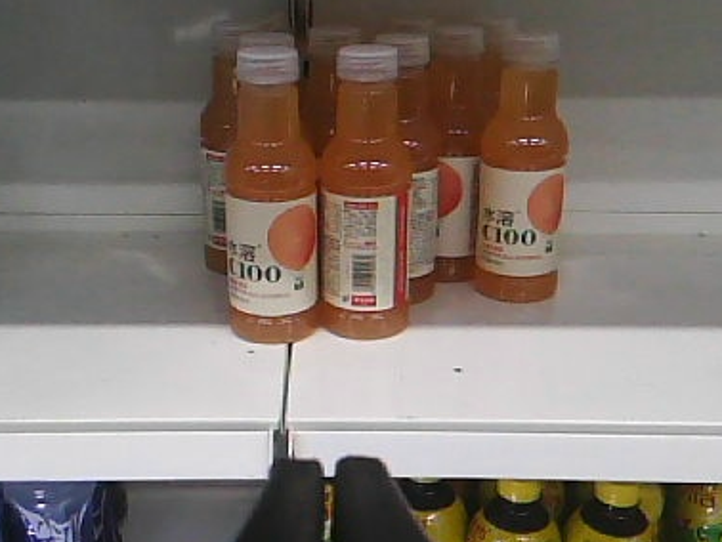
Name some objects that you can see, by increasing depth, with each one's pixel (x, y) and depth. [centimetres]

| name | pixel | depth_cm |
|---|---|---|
| orange sauce bottle | [270, 168] | 61.4 |
| orange sauce bottle | [365, 166] | 61.9 |
| orange sauce bottle | [419, 134] | 66.0 |
| orange sauce bottle | [323, 42] | 68.3 |
| orange sauce bottle | [526, 144] | 68.3 |
| orange sauce bottle | [455, 69] | 71.0 |
| orange sauce bottle | [218, 117] | 72.8 |
| orange sauce bottle | [499, 29] | 73.1 |

